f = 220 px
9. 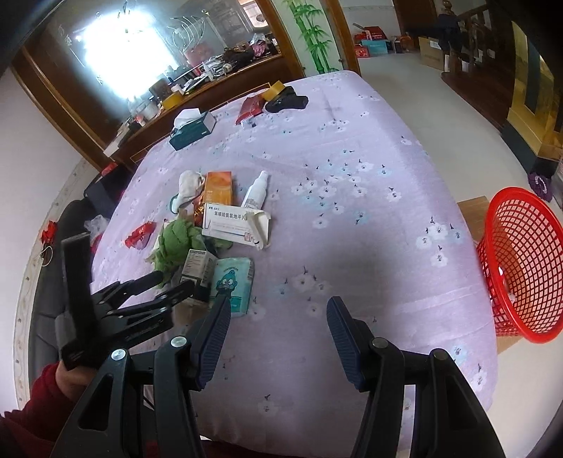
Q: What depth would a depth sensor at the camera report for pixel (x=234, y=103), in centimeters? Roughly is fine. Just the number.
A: 63
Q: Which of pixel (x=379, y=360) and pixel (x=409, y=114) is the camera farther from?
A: pixel (x=409, y=114)
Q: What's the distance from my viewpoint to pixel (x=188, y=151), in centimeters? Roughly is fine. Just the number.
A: 58
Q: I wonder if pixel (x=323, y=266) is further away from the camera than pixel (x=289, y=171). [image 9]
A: no
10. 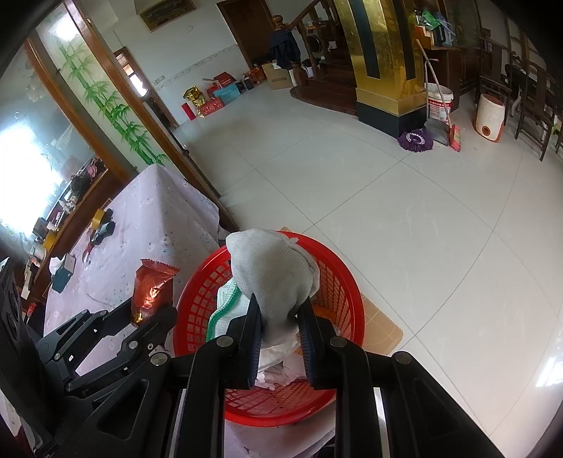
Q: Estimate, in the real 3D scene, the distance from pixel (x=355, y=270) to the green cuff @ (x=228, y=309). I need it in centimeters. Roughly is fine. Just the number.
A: 97
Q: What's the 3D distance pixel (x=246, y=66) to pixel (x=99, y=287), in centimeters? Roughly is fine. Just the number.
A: 468
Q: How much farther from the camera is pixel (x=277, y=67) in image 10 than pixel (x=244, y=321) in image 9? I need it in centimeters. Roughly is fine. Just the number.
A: 217
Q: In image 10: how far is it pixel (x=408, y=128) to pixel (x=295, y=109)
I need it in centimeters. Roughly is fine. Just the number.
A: 134
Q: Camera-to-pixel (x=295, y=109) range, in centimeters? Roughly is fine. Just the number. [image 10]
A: 215
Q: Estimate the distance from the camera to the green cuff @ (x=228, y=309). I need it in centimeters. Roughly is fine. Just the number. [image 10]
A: 13
